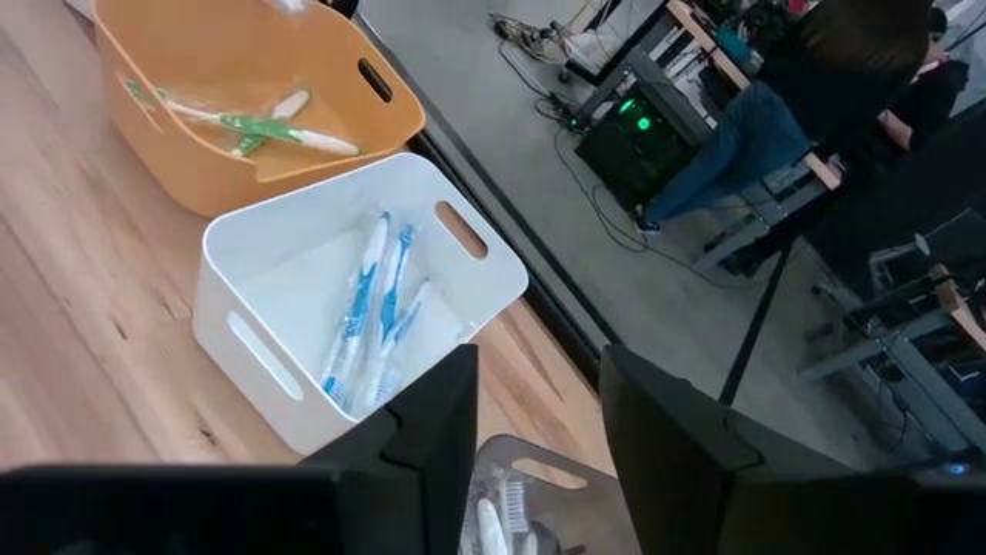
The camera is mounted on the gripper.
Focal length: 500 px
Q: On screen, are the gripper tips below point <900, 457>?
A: no
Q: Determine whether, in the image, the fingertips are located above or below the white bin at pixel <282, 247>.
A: below
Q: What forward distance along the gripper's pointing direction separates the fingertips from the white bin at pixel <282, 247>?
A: 22.3 cm
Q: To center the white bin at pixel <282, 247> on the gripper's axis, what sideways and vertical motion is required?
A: 15.1 cm left; 4.1 cm down
